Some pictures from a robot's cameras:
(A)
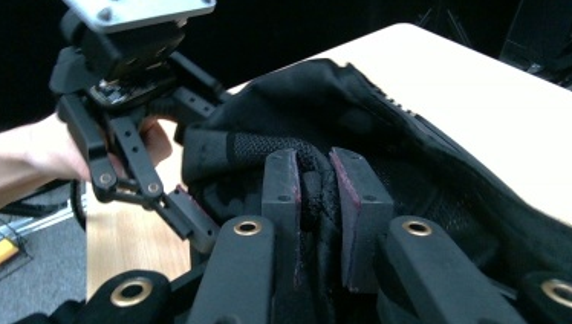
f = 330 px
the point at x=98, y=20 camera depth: 14.5 centimetres
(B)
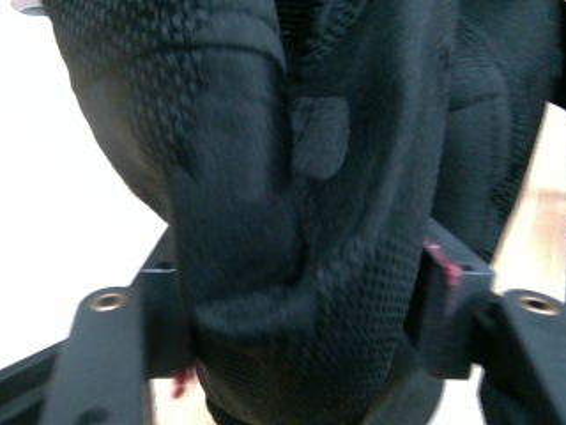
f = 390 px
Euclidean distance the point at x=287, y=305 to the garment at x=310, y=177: 3.1 centimetres
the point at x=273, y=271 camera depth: 9.2 centimetres
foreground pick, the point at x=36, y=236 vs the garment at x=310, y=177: the garment at x=310, y=177
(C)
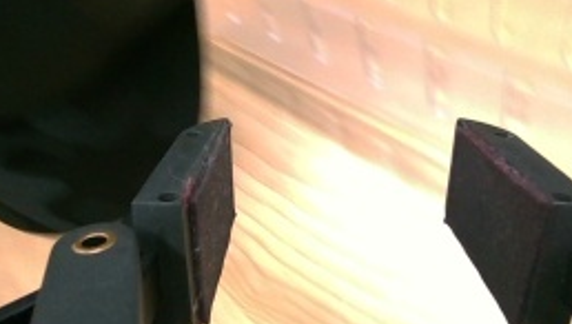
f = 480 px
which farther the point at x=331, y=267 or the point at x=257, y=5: the point at x=257, y=5
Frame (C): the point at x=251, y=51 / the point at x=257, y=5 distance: 3.5 centimetres
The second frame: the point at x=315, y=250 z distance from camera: 9.2 centimetres
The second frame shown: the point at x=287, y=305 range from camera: 9.1 centimetres
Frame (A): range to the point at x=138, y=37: 17.0 centimetres
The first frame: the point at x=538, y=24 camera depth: 134.3 centimetres
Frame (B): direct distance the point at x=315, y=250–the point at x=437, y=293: 2.8 centimetres
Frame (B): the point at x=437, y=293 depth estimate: 7.8 centimetres
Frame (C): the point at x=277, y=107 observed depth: 28.7 centimetres
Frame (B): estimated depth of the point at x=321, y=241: 9.2 centimetres
